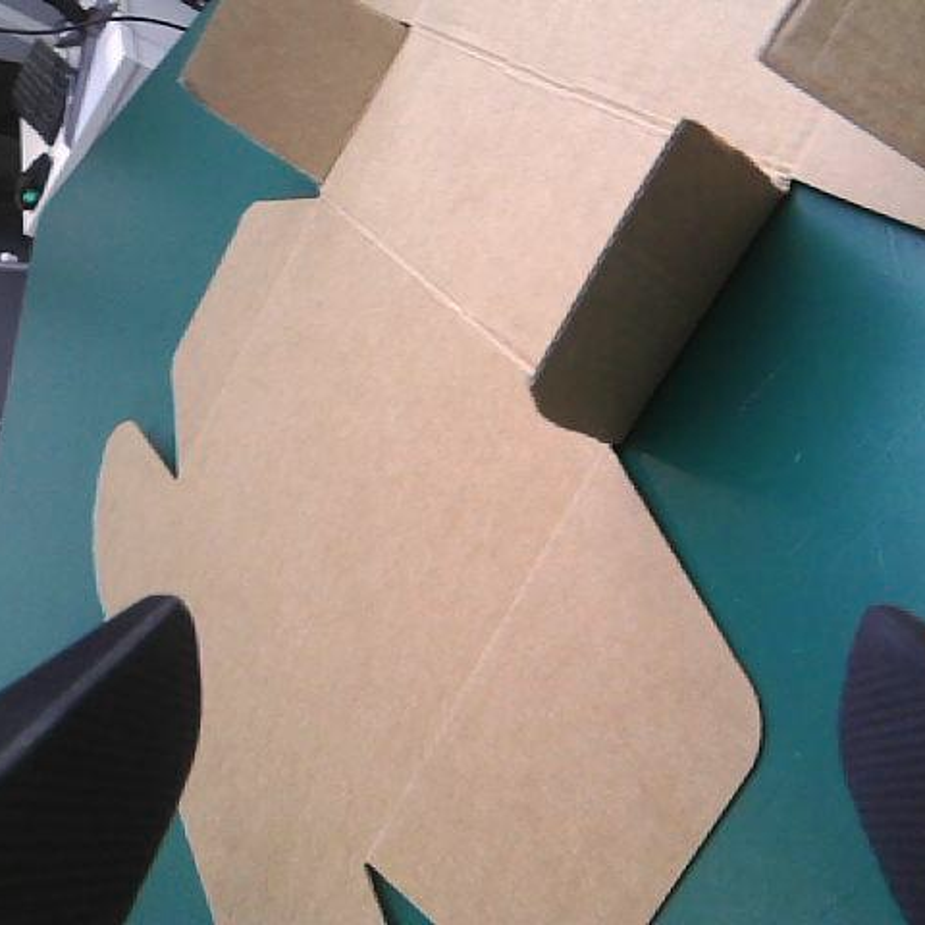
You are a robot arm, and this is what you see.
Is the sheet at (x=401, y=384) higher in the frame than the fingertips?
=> yes
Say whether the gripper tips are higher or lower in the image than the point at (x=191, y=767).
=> higher
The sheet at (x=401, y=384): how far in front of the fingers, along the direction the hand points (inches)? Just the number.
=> 12
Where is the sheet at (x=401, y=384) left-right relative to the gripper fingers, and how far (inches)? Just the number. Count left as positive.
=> 2
